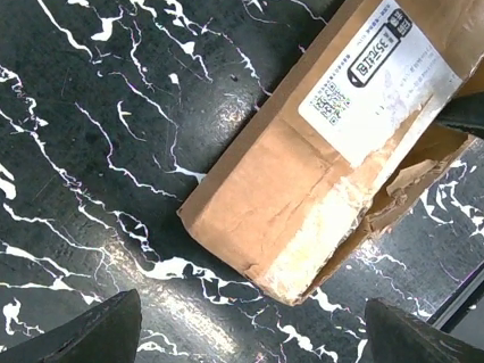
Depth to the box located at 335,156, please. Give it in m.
about 0.23 metres
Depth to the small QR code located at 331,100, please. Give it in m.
about 0.23 metres
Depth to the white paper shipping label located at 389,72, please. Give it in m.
about 0.23 metres
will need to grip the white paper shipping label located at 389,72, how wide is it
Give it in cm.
about 5 centimetres
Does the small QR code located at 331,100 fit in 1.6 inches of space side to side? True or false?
true
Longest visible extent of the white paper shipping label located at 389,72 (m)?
about 0.08 metres
